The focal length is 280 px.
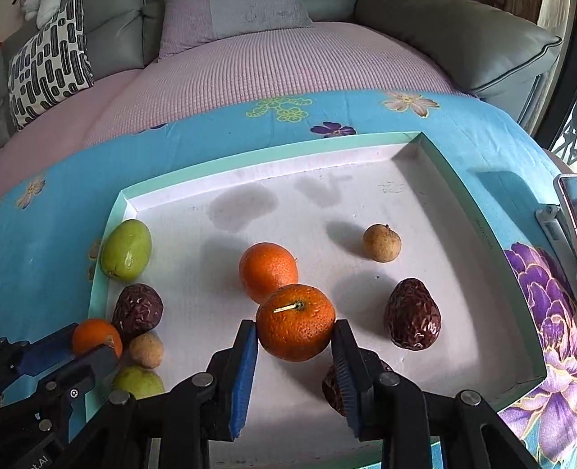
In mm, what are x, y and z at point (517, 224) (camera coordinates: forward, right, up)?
(191, 211, 14)

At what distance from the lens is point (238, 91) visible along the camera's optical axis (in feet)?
1.270

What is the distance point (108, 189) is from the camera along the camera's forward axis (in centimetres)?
27.7

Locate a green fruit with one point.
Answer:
[127, 249]

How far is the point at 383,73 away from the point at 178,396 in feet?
1.622

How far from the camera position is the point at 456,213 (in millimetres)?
196

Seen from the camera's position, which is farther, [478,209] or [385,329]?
[478,209]

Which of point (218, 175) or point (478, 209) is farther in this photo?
point (218, 175)

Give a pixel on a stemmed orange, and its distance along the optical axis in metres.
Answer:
[295, 322], 0.109 metres

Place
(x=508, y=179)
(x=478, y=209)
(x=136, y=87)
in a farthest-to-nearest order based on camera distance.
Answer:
1. (x=136, y=87)
2. (x=508, y=179)
3. (x=478, y=209)

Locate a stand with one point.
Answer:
(562, 242)

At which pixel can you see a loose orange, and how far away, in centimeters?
[266,268], 15.4 centimeters

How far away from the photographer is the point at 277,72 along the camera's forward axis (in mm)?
397

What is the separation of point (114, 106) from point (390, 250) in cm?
57.8

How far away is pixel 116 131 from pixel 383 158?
0.426 m

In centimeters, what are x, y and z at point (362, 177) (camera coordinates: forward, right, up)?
(23.7, 6.5, 5.2)

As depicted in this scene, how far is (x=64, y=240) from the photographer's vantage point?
0.794 ft

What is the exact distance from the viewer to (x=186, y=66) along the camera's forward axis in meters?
0.469

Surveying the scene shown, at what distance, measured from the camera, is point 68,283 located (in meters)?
0.208

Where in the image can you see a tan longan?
(147, 350)

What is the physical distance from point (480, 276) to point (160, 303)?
0.232 m

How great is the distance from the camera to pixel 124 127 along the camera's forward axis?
389mm
